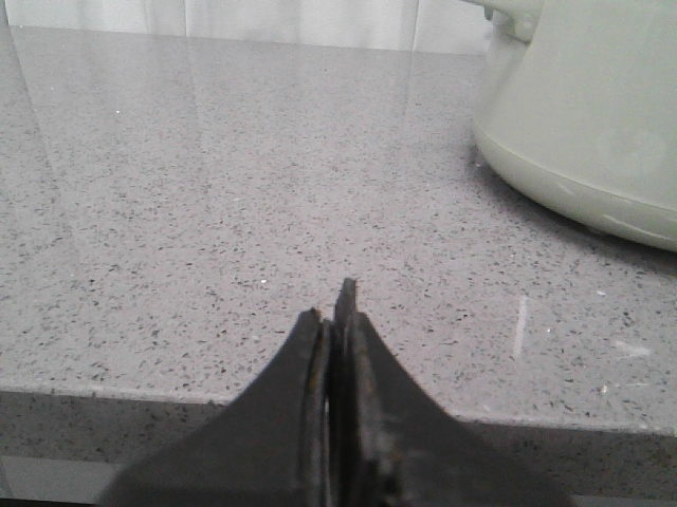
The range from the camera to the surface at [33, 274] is twenty-four centimetres.
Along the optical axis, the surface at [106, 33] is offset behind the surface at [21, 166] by forty centimetres.
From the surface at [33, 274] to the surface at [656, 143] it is twenty-nine centimetres.
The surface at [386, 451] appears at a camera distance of six centimetres.
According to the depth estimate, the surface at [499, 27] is thirty centimetres from the camera.
